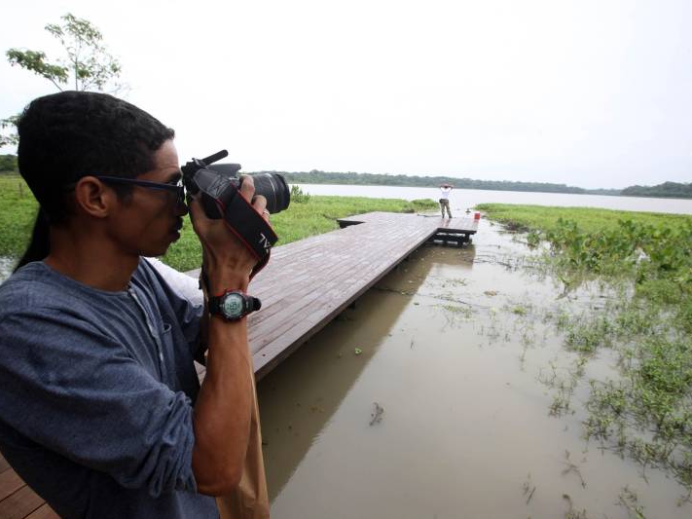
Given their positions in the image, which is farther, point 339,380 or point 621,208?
point 621,208

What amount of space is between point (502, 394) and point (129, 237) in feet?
10.7

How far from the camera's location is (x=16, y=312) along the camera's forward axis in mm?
531

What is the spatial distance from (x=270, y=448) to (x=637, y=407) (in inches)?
117

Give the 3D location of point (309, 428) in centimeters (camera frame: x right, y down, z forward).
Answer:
(-27, 126, 266)

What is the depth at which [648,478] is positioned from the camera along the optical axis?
7.75 feet

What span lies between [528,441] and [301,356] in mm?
2056

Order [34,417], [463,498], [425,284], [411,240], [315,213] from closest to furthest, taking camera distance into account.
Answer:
[34,417]
[463,498]
[425,284]
[411,240]
[315,213]

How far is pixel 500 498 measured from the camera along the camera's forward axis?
2.17 metres

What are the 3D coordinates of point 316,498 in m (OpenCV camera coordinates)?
(-0.17, 1.40, 2.11)

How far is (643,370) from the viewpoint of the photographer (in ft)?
11.4

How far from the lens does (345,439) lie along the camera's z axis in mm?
2556

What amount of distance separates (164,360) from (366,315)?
13.1 feet

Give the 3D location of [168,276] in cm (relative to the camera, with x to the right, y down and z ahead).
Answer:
(-55, 5, 110)

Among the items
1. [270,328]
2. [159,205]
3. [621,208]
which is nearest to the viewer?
[159,205]

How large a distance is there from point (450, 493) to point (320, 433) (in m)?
0.93

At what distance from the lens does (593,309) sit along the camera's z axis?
5345 mm

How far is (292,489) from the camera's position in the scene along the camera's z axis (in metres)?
2.17

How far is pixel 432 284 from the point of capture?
20.3ft

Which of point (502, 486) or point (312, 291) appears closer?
point (502, 486)

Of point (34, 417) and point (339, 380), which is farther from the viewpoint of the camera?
point (339, 380)

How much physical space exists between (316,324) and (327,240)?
3.79 meters

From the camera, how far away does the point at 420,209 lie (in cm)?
1912
